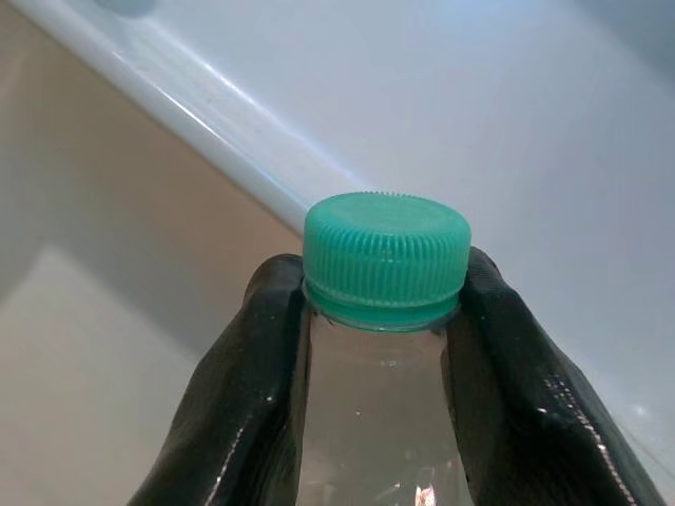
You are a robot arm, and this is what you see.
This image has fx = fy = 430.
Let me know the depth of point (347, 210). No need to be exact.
Around 8 cm.

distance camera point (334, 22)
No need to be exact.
It's about 15 cm away.

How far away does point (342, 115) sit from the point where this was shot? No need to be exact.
About 15 cm.

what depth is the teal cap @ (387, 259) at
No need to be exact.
Maybe 7 cm.

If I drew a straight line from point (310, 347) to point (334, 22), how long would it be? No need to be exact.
Estimated: 12 cm.

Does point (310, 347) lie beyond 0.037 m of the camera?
Yes

